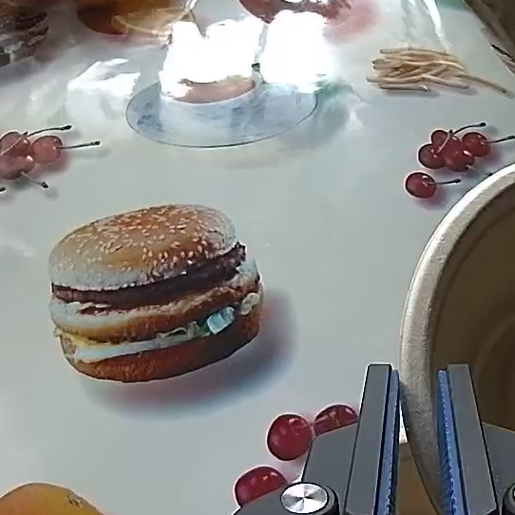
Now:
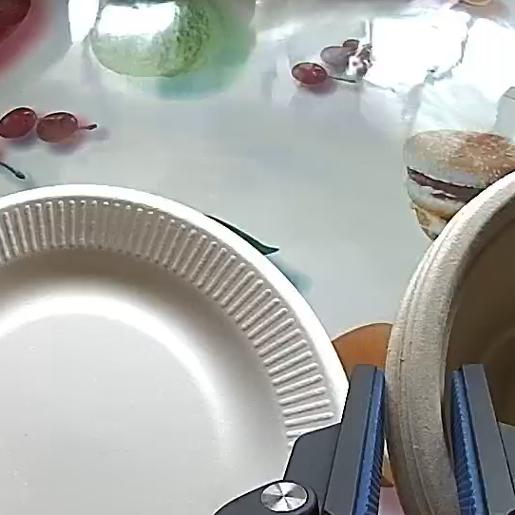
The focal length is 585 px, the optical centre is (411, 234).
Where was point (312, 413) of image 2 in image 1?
out of view
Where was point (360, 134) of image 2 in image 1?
[6, 257]
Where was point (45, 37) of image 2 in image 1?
out of view
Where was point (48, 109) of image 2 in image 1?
out of view
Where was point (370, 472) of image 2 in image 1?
on the gripper
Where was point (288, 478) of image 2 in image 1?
on the gripper
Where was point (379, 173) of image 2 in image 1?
[22, 300]
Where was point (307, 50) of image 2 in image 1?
out of view
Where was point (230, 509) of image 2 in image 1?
on the gripper
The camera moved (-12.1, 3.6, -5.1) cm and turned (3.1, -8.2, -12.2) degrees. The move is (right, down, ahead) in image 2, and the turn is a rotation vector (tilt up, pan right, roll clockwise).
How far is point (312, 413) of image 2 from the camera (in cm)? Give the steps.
Match in image 1: out of view, so can't triangulate
Depth by eye ≈ 17.8 cm
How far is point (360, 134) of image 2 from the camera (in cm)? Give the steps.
Match in image 1: (6, 257)
Lens distortion: too large to triangulate
Depth by eye ≈ 28.7 cm
